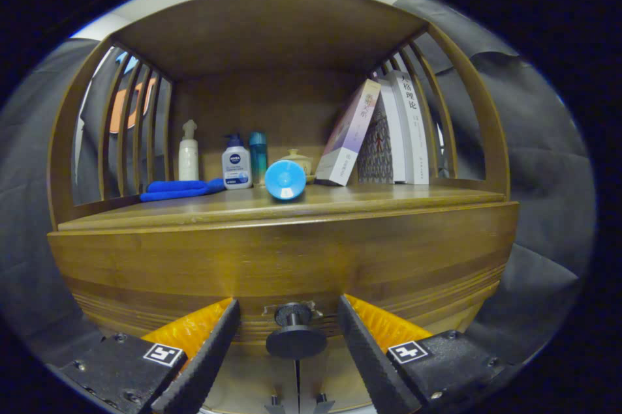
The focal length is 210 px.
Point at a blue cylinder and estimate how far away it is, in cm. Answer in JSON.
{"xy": [285, 179], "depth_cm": 15.2}
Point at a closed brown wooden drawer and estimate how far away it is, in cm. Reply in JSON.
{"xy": [282, 267], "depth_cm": 13.3}
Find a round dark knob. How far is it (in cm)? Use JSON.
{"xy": [295, 336], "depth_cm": 9.9}
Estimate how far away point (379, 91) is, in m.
0.289
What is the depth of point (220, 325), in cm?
10.1
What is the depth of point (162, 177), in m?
0.414
